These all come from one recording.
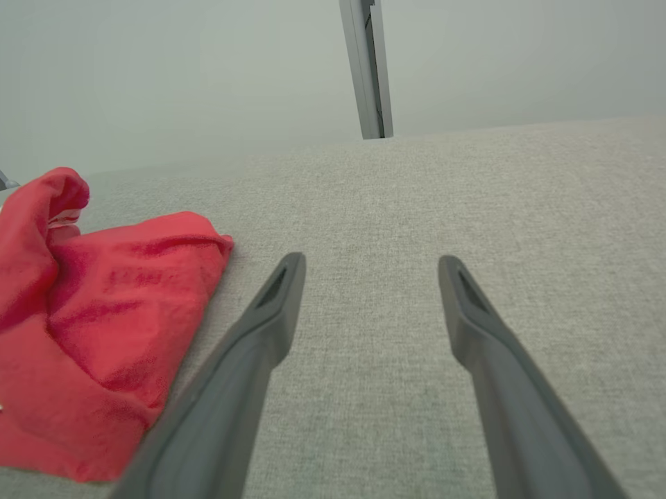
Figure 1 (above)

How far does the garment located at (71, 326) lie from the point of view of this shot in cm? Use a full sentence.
The garment located at (71, 326) lies at roughly 16.9 centimeters from the camera.
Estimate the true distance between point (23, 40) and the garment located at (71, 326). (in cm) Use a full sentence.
Between point (23, 40) and the garment located at (71, 326), the distance is 84.4 centimeters.
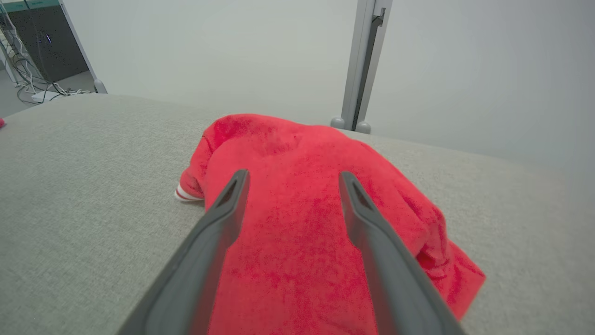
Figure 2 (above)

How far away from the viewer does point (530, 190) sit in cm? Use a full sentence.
The depth at point (530, 190) is 25.5 centimeters.
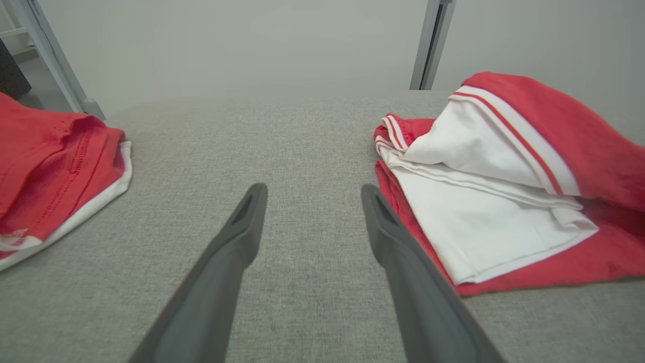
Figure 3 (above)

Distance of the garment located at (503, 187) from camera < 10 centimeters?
nope
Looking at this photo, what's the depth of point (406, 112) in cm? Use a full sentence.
The depth of point (406, 112) is 31.7 centimeters.
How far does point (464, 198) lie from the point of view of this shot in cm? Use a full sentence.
Point (464, 198) lies at roughly 17.3 centimeters from the camera.
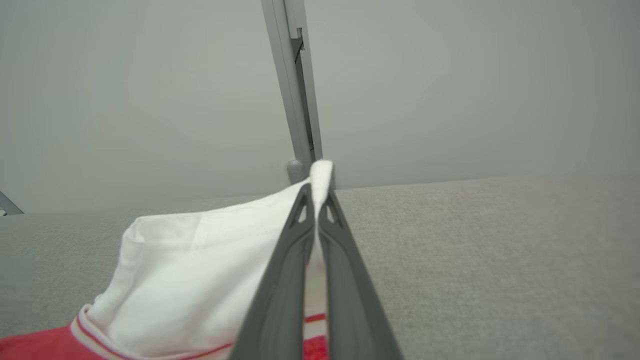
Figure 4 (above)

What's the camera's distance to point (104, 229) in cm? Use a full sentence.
Measured from the camera, point (104, 229) is 28.2 centimeters away.
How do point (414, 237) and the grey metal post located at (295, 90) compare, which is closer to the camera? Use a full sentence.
Point (414, 237) and the grey metal post located at (295, 90) differ in depth, and the closer of them is point (414, 237).
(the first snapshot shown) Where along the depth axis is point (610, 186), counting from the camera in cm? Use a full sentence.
The image puts point (610, 186) at a depth of 21.9 centimeters.
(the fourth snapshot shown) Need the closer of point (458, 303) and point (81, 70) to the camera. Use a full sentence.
Between point (458, 303) and point (81, 70), the one that comes first in depth is point (458, 303).
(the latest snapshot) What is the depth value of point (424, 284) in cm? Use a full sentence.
The distance from the camera to point (424, 284) comes out to 17.2 centimeters.
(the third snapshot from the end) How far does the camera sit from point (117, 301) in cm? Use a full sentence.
The camera is separated from point (117, 301) by 14.5 centimeters.
